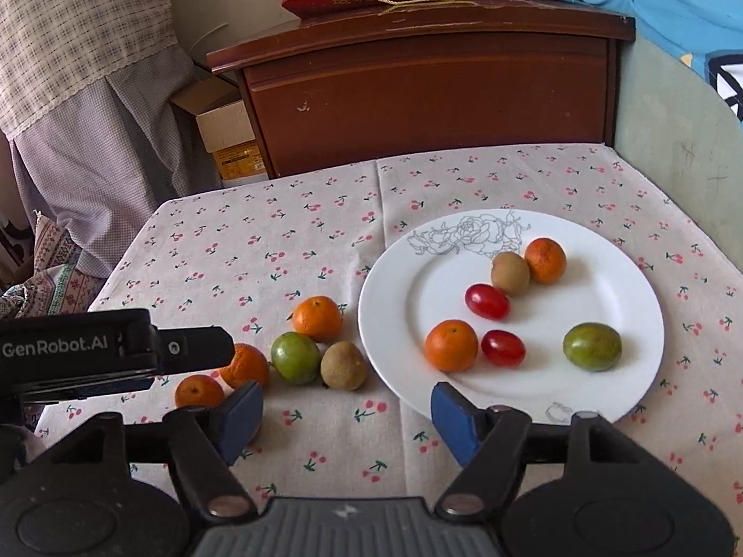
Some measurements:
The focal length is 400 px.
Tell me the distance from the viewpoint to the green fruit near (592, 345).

184 millimeters.

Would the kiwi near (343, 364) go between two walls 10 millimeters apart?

No.

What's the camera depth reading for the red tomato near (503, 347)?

206 millimeters.

